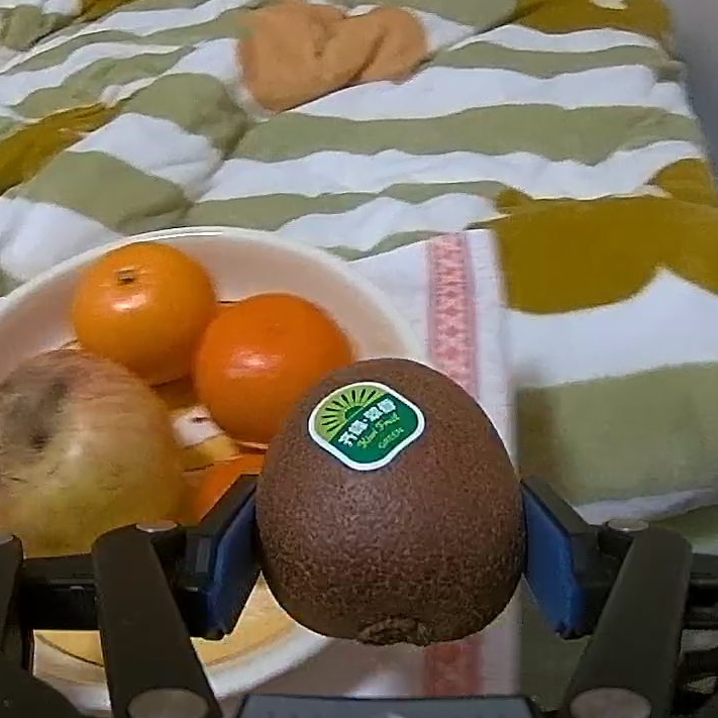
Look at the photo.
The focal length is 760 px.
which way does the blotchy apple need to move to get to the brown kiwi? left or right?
Right
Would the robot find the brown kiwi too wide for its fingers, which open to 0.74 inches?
Yes
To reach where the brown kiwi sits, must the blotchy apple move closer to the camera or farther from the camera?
Closer
